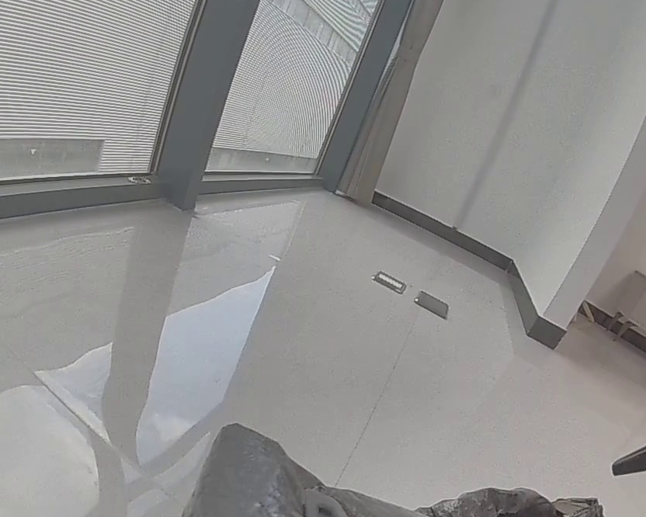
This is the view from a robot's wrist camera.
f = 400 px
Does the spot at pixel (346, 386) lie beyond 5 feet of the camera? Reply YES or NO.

NO

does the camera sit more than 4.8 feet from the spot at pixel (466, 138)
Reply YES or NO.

YES

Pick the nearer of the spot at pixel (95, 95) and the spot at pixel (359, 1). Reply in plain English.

Looking at the spot at pixel (95, 95) and the spot at pixel (359, 1), the camera sits closer to the spot at pixel (95, 95).

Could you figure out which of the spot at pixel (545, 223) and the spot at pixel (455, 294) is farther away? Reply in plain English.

Looking at the spot at pixel (545, 223) and the spot at pixel (455, 294), the one further back is the spot at pixel (545, 223).

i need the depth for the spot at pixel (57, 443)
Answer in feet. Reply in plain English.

The camera depth at the spot at pixel (57, 443) is 1.3 feet.

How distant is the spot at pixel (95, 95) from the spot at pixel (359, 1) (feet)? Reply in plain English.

distance from the spot at pixel (359, 1) to the spot at pixel (95, 95) is roughly 5.5 feet

